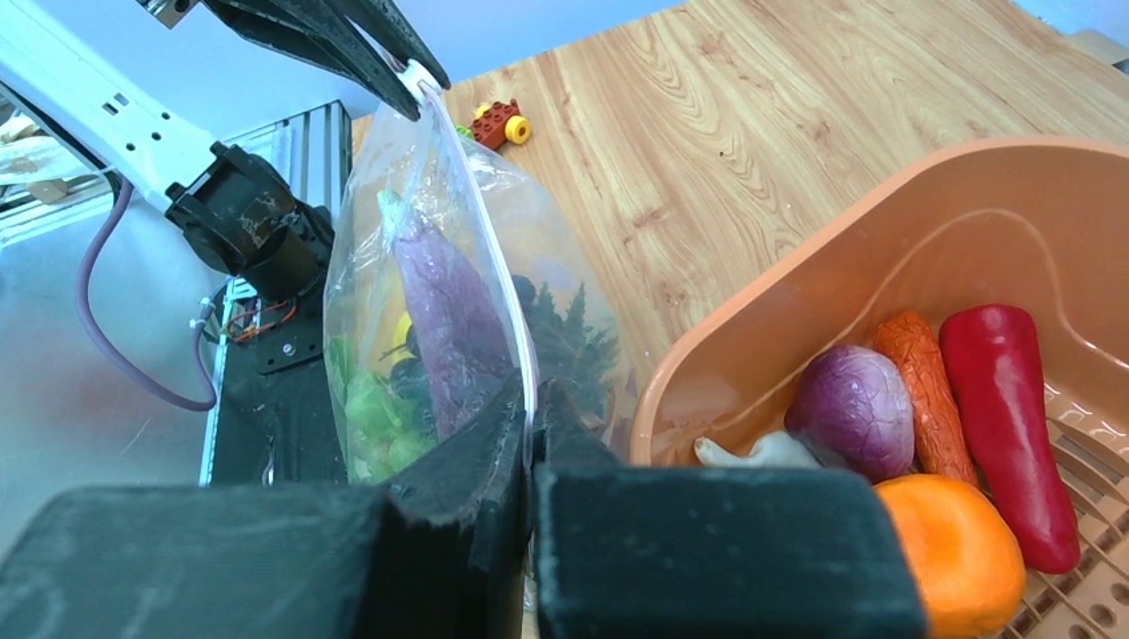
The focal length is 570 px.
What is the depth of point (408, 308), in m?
0.215
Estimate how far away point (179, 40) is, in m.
0.651
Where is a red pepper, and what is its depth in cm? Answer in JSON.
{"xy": [989, 340], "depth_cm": 31.3}
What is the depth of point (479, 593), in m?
0.062
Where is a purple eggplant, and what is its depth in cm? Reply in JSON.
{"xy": [459, 333], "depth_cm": 19.4}
